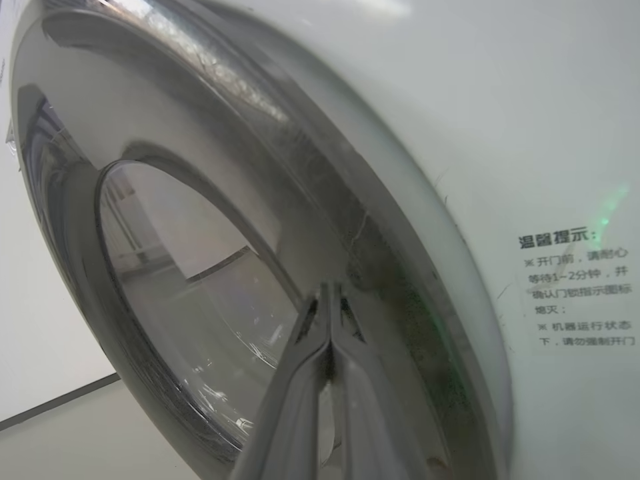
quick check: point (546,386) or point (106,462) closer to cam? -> Point (546,386).
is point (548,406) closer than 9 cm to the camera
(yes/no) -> No.
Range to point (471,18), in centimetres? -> 10 cm.
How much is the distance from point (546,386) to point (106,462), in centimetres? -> 117 cm.
